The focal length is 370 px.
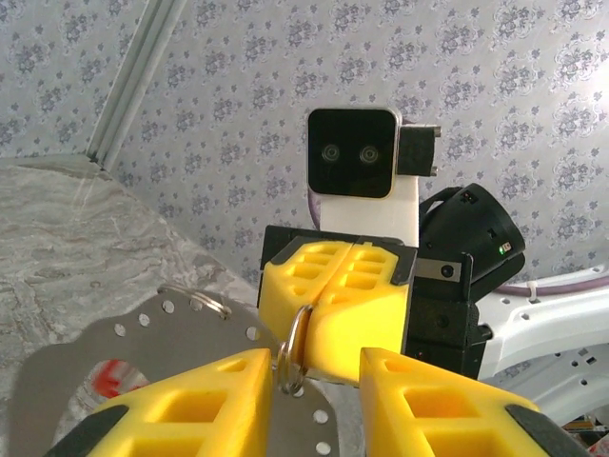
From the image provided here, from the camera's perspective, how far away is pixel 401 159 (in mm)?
174

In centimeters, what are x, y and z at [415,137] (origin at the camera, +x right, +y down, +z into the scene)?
(4.9, -4.2, 17.0)

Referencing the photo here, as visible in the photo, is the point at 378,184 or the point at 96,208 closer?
the point at 378,184

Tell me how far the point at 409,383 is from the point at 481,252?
18.4 cm

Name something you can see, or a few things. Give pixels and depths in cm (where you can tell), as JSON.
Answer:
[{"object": "table", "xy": [68, 238], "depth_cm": 53.9}, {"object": "perforated plate", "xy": [96, 342]}, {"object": "keyring", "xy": [292, 344]}]

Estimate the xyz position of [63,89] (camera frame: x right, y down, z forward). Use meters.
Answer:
(-0.429, -0.243, 0.645)

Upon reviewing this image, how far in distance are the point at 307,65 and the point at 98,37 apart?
0.367 m

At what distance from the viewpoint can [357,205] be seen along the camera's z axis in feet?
0.612

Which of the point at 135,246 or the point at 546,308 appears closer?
the point at 546,308

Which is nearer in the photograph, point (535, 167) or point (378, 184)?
point (378, 184)

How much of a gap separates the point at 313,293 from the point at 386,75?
0.622 metres

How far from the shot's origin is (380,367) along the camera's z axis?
0.078 m

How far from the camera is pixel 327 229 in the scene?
0.637 ft

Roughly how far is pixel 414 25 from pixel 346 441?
26.04 inches

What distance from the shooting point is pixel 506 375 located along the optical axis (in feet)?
1.357

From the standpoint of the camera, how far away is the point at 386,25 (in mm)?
629

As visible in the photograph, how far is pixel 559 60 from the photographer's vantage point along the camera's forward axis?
0.584 meters

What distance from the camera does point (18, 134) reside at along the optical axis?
62.2 cm
